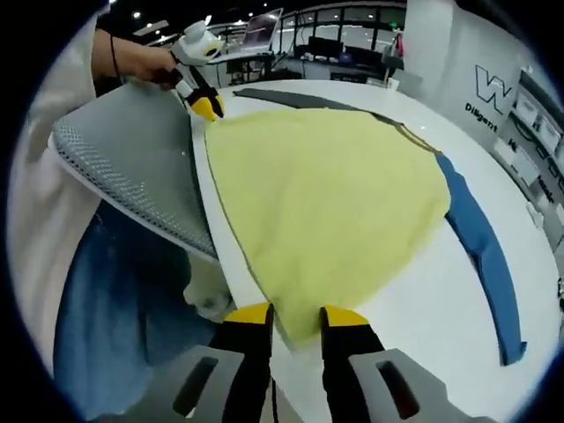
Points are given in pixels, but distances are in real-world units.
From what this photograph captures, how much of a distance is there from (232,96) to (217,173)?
15.10 inches

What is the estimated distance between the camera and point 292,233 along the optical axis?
0.530 feet

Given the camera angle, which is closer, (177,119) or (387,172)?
(387,172)

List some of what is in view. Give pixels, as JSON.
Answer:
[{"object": "grey mesh chair", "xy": [132, 173]}, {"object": "white wall", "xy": [458, 62]}]

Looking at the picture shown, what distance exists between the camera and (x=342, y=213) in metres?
0.18

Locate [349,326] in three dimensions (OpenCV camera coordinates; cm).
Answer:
(2.9, 5.5, 8.2)

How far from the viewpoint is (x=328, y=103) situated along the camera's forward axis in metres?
0.40

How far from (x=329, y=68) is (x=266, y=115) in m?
2.11

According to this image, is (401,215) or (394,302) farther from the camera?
(401,215)

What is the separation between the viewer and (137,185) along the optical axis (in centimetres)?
10.3

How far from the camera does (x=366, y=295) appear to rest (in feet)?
0.42

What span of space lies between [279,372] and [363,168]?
238 mm

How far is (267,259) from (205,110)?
0.27 metres

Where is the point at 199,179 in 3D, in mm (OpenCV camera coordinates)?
(-114, -50, 204)

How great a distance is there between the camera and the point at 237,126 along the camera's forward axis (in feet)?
0.95

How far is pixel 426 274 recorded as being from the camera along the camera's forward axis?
139 mm

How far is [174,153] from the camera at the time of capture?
0.658ft

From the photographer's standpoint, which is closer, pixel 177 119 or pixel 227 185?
pixel 227 185
